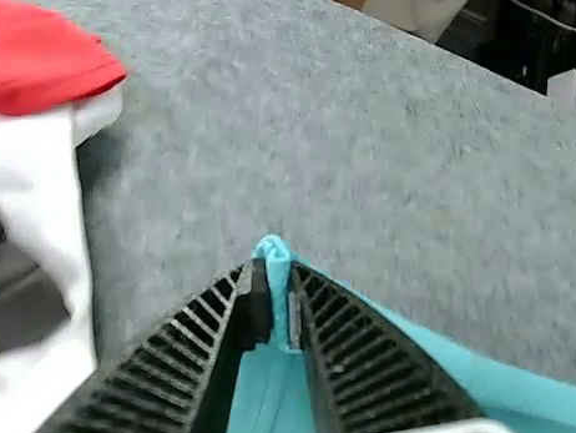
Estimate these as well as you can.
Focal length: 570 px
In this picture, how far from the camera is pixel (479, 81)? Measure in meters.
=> approx. 0.43 m
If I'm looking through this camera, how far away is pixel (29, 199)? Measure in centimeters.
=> approx. 31 cm
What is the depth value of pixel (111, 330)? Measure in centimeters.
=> approx. 32 cm
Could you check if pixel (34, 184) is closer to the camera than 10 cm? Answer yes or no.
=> no
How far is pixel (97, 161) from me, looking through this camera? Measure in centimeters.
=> approx. 36 cm
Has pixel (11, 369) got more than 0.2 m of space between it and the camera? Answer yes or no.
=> yes
